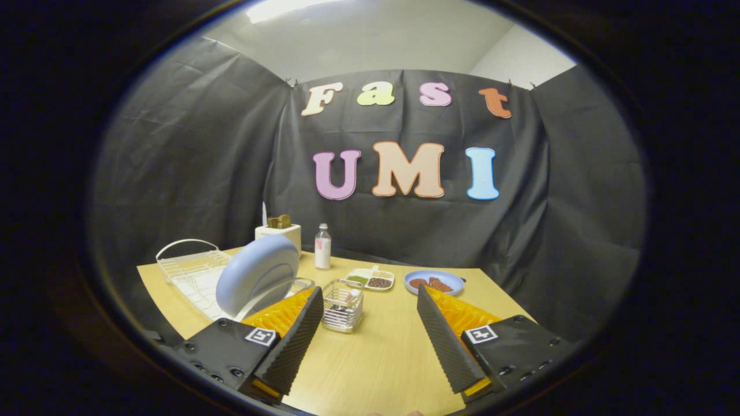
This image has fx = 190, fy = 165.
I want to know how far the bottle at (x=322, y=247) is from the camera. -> ~693 millimetres
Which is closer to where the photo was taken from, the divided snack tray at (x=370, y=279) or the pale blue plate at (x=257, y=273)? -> the pale blue plate
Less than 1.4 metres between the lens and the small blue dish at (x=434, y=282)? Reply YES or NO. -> YES
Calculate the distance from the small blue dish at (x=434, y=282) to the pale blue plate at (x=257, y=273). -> ~527 millimetres
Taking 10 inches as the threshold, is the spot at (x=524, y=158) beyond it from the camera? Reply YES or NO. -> YES
